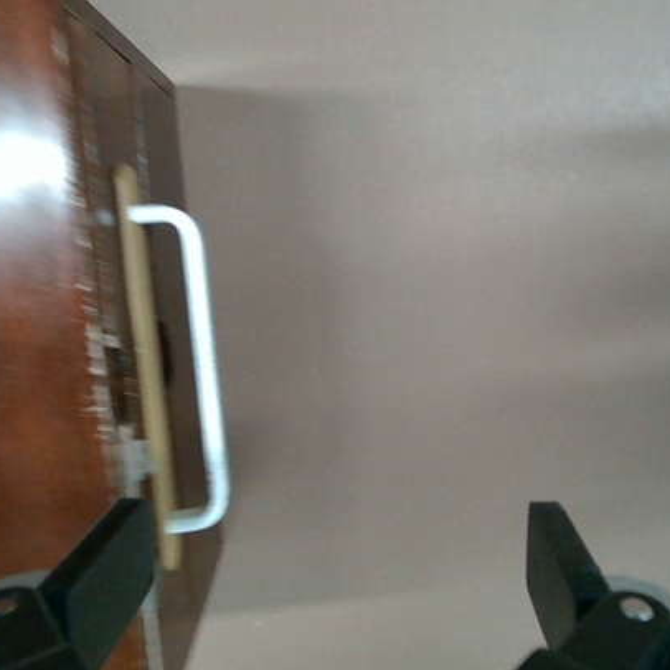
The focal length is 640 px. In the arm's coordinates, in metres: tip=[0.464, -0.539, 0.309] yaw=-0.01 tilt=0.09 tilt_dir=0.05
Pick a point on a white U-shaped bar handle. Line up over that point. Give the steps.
White U-shaped bar handle: at (185, 520)
Going straight down, the gripper lands at: (329, 344)
Error right in the picture ~ -0.075 m
Error up in the picture ~ -0.062 m
Picture right, in the arm's axes = (cos(yaw), sin(yaw)) = (cos(-0.01), sin(-0.01)) = (1.000, -0.010)
Picture up, in the arm's axes = (-sin(yaw), cos(yaw)) = (0.010, 1.000)
Move = error right * picture right + error up * picture up = -0.075 * (1.000, -0.010) + (-0.062) * (0.010, 1.000) = (-0.076, -0.061) m
New position = tip + move = (0.464, -0.539) + (-0.076, -0.061) = (0.388, -0.600) m
Length of the move = sqrt((-0.076)**2 + (-0.061)**2) = 0.097 m
Already lined up (within 0.02 m)? 0.097 >= 0.02, so no
